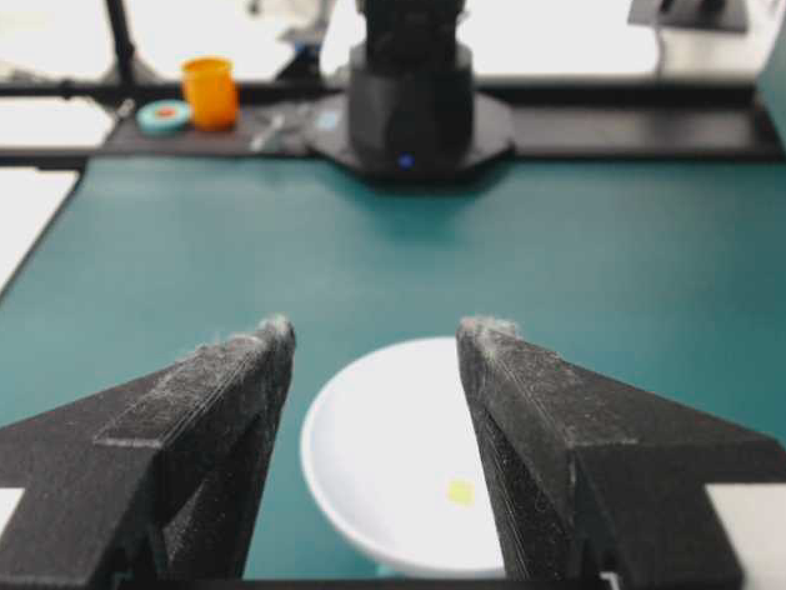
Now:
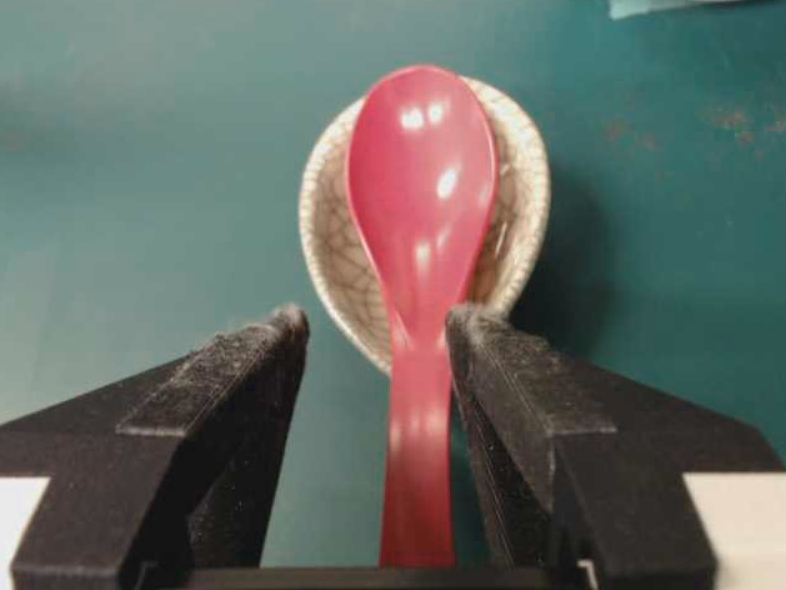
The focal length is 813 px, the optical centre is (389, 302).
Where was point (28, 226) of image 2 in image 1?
out of view
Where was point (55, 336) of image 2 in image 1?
out of view
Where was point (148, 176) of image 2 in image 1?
out of view
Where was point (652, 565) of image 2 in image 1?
on the gripper
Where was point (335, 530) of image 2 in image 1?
out of view
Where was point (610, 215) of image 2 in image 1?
out of view
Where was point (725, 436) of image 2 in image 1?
on the gripper
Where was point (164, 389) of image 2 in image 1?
on the gripper
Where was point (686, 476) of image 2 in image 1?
on the gripper
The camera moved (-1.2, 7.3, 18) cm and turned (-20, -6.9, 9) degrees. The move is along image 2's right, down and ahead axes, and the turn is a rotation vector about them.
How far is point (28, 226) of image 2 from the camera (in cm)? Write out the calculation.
Match in image 1: out of view, so can't triangulate
Depth ≈ 26.7 cm
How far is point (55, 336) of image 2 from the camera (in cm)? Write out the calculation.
Match in image 1: out of view, so can't triangulate
Depth ≈ 24.1 cm
